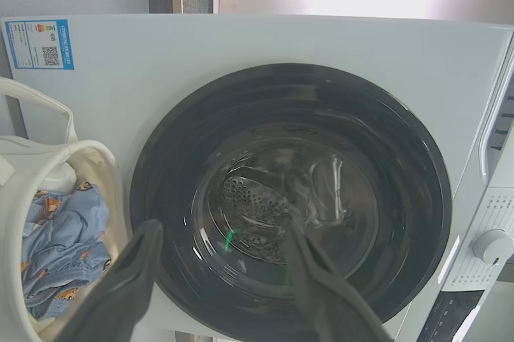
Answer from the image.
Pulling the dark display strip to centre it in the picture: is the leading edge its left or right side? left
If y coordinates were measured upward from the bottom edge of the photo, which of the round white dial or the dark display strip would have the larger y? the round white dial
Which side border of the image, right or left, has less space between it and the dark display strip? right
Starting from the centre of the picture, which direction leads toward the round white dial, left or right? right
